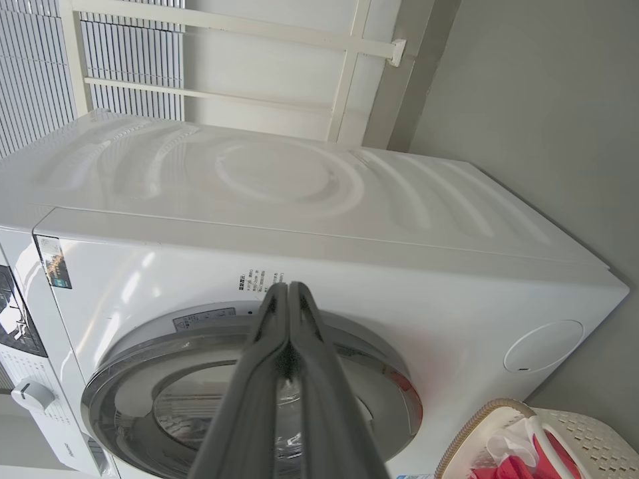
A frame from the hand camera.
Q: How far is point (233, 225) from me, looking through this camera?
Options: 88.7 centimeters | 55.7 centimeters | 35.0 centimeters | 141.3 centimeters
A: 35.0 centimeters
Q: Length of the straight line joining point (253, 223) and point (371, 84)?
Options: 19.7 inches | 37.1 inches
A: 37.1 inches
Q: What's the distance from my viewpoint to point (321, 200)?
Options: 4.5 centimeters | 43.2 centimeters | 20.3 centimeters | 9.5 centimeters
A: 43.2 centimeters
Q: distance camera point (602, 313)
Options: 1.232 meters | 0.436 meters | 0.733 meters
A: 0.436 meters
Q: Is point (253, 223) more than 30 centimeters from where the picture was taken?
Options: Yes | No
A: Yes
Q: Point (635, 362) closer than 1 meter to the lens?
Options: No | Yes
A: Yes
